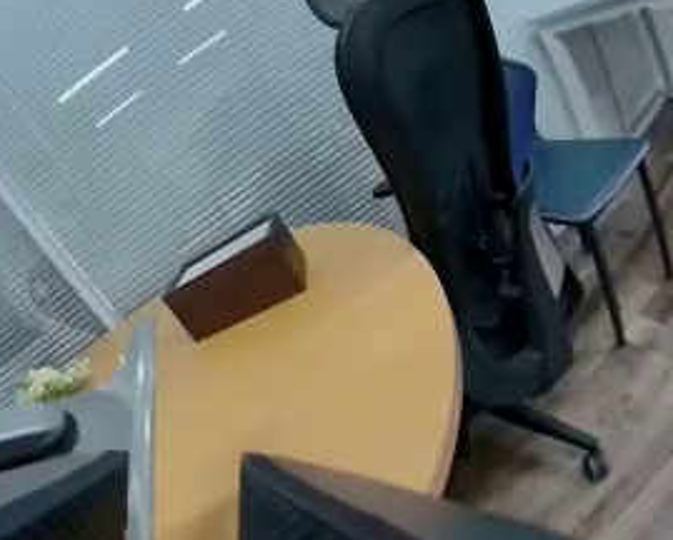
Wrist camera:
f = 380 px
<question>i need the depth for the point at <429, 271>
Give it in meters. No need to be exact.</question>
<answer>0.44</answer>
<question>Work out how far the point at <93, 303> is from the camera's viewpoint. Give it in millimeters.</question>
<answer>920</answer>
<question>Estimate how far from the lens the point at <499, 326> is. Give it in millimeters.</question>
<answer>673</answer>
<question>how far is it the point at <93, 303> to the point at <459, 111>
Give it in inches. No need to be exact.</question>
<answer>39</answer>
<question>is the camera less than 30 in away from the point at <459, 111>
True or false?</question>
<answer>true</answer>
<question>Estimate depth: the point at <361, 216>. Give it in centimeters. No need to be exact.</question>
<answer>120</answer>
